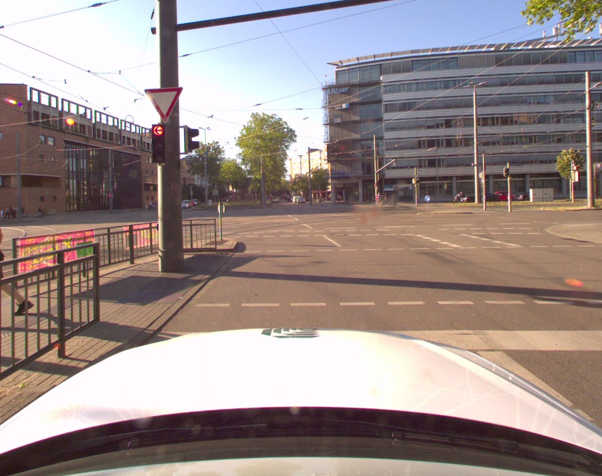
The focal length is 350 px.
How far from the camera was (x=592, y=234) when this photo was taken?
1311 cm

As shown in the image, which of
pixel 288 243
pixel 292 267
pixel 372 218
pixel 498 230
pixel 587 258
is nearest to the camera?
pixel 292 267

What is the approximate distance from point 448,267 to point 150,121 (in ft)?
23.2

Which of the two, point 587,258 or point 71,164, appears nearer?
point 587,258

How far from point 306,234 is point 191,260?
6455 mm

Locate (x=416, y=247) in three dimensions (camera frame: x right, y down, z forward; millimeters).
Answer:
(3433, 237, 10678)

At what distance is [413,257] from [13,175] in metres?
63.2

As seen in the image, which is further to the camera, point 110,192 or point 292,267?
point 110,192

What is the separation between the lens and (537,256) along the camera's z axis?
885 centimetres

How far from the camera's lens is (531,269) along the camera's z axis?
7.47m

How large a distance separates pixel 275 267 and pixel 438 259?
392 centimetres

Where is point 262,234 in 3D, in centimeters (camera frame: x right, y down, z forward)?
(-171, -19, 1516)

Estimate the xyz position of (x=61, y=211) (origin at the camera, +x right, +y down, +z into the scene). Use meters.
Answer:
(-41.44, -4.39, 58.13)

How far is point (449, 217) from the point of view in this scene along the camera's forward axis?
22647 millimetres

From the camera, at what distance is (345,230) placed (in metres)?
16.1

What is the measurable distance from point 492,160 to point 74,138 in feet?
240

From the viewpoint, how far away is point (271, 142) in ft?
219

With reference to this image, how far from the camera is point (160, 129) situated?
707cm

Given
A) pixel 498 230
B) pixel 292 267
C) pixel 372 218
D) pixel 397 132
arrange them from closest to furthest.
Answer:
pixel 292 267 → pixel 498 230 → pixel 372 218 → pixel 397 132

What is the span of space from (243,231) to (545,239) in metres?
12.0

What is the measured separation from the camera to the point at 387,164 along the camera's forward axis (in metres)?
52.1

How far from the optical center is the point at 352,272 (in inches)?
287

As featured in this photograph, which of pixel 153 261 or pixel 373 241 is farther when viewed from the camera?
pixel 373 241
